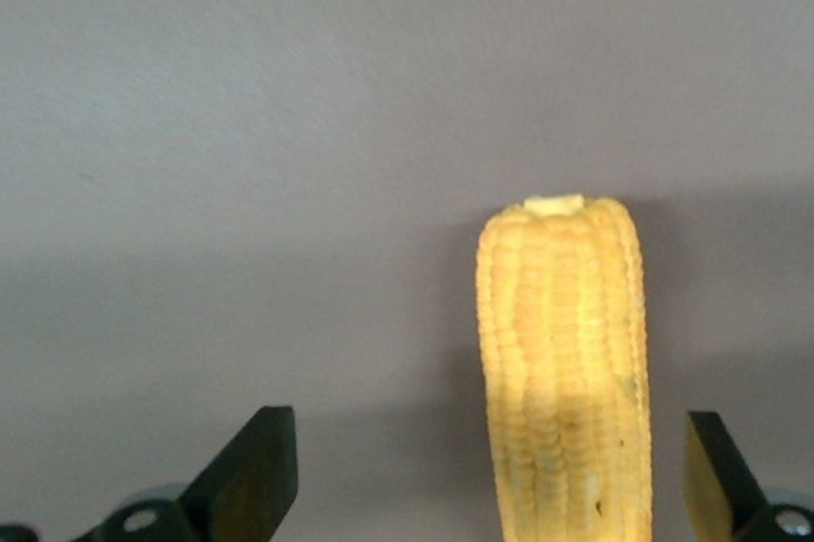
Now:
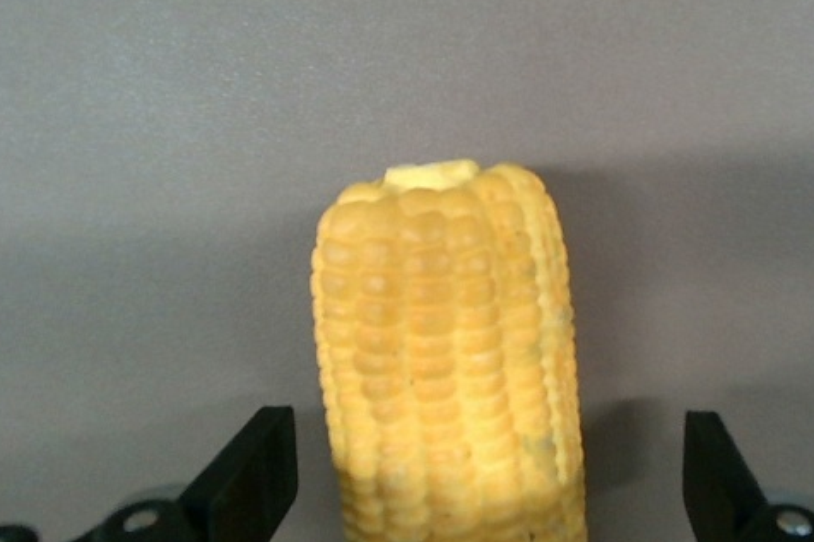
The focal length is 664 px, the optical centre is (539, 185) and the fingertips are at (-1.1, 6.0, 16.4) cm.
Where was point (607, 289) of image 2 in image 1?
[663, 284]
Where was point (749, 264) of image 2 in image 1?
[764, 268]
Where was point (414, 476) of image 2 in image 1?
[550, 398]
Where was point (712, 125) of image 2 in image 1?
[739, 170]
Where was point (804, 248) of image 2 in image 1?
[804, 257]
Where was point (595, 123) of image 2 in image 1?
[658, 168]
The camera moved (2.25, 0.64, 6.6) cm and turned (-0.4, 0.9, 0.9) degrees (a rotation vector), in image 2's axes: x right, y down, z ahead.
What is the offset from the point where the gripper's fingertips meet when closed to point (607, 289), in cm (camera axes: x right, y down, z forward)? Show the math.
In image 1: (663, 284)
Lens distortion: small
Without the rotation = (663, 284) rotated by (0.4, -0.9, -0.9) degrees = (654, 277)
Disparity in x = 654 - 607 = 47 px
Pixels from centre = 654 - 539 = 115 px
Depth = (focal length × move right - pixels from centre × move ahead) / disparity = (664 × 2.25 - 115 × 6.6) / 47 = (1494 - 759) / 47 = 735 / 47 = 15.6 cm
Right of the camera = (x - centre x) × depth / focal length = (607 - 539) × 15.6 / 664 = 1.6 cm
Down from the camera = (y - centre y) × depth / focal length = (289 - 185) × 15.6 / 664 = 2.4 cm
From the fingertips = (right, down, depth) - fingertips = (1.6, 2.4, 15.6) - (-1.1, 6.0, 16.4) = (2.7, -3.6, -0.8) cm
Would the fingertips close on that exact spot? no
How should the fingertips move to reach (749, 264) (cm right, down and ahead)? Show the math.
In image 1: (764, 268)
Lens distortion: small
Without the rotation = (764, 268) rotated by (0.4, -0.9, -0.9) degrees = (753, 259)
Disparity in y = 259 - 264 = -5 px, too small to triangulate
Depth ≈ 15.6 cm
Right of the camera = (x - centre x) × depth / focal length = (749 - 539) × 15.6 / 664 = 4.9 cm
Down from the camera = (y - centre y) × depth / focal length = (264 - 185) × 15.6 / 664 = 1.9 cm
From the fingertips = (right, down, depth) - fingertips = (4.9, 1.9, 15.6) - (-1.1, 6.0, 16.4) = (6.0, -4.1, -0.8) cm
Would the fingertips close on that exact spot? no
